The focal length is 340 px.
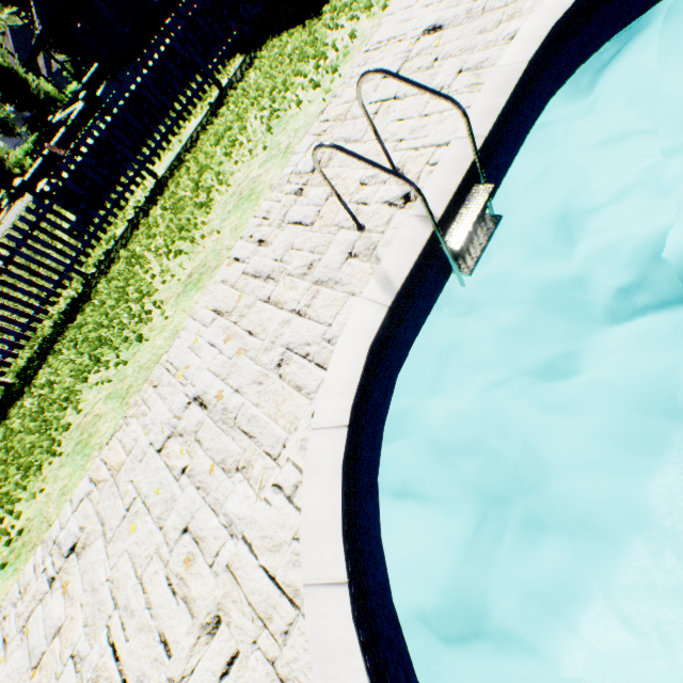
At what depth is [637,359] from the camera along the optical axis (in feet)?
12.4

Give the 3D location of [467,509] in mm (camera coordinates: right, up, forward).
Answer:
(1497, -1990, 4043)

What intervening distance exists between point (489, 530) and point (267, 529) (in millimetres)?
2721

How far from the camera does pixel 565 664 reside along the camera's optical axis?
3.14 metres

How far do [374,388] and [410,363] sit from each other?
24.4 inches

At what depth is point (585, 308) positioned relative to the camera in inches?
168

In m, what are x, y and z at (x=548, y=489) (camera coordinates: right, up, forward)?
(2.25, -1.61, 3.73)

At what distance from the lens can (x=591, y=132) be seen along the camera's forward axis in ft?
13.8

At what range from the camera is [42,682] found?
9.85ft

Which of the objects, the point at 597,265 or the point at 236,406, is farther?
the point at 597,265

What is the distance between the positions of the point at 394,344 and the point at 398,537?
1.65 m

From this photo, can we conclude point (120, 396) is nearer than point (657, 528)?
No

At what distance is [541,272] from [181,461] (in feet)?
16.4

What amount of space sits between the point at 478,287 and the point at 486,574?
122 inches

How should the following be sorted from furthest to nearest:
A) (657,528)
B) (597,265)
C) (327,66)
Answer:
1. (327,66)
2. (597,265)
3. (657,528)

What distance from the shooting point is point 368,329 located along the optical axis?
8.75ft

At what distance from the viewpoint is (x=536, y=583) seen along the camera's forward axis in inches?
136

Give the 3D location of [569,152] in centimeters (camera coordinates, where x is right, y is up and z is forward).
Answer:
(282, 234, 422)

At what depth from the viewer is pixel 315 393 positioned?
8.97 feet

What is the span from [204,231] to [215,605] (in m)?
4.68

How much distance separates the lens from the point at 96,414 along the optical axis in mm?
4633

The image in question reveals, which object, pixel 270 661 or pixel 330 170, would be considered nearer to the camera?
pixel 270 661

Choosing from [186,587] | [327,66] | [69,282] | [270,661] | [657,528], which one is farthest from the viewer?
[69,282]
